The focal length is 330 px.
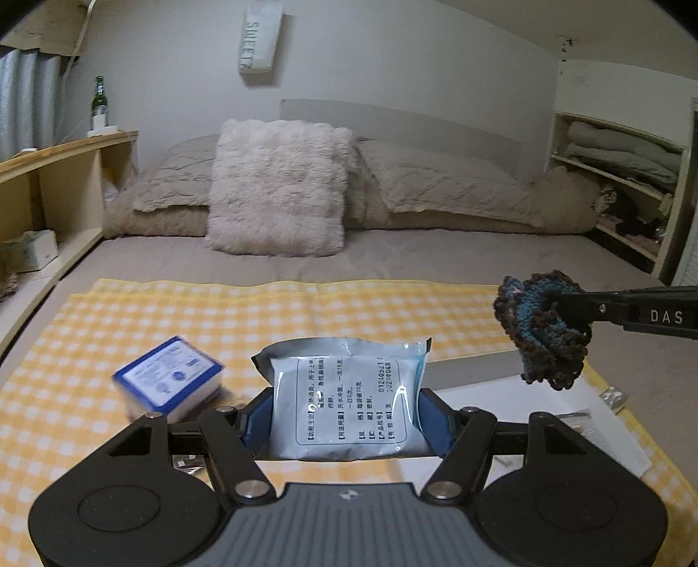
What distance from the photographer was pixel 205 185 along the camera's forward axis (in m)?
0.774

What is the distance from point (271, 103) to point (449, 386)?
3.734ft

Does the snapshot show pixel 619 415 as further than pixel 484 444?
Yes

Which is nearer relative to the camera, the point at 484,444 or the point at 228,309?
the point at 484,444

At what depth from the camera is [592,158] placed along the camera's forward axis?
1.120 meters

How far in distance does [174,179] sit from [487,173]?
1.110m

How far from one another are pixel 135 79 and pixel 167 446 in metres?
1.370

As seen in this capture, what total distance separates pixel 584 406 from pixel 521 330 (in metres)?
0.321

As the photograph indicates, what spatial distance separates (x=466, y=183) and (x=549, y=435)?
1.129 meters

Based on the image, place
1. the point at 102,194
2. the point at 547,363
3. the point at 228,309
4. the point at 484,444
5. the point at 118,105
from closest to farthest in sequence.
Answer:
the point at 484,444, the point at 547,363, the point at 228,309, the point at 102,194, the point at 118,105

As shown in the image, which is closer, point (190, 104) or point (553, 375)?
point (553, 375)

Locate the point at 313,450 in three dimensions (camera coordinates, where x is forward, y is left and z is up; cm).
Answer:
(12.2, 1.4, -5.3)

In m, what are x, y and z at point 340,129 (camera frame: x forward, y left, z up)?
(0.779, 0.024, 0.513)

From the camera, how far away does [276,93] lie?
97.6 cm

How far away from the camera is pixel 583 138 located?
3.654ft

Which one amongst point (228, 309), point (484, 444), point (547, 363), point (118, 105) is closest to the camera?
point (484, 444)

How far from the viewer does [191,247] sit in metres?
0.769

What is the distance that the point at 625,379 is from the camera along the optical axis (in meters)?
0.458

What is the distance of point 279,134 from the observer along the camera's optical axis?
72.1 cm

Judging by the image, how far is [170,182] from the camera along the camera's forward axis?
0.751 m

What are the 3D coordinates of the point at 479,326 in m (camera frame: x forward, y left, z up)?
(0.583, -0.248, -0.015)

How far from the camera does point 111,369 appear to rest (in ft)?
1.228

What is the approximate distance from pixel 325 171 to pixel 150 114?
31.49 inches
